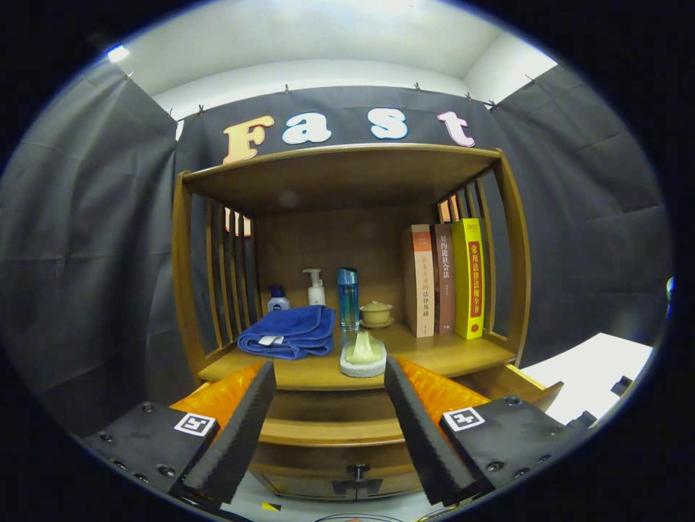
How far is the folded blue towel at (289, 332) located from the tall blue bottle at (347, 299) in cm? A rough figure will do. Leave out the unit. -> 22
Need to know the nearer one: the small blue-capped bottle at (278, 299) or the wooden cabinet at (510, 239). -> wooden cabinet
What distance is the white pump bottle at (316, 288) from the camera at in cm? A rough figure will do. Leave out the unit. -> 63
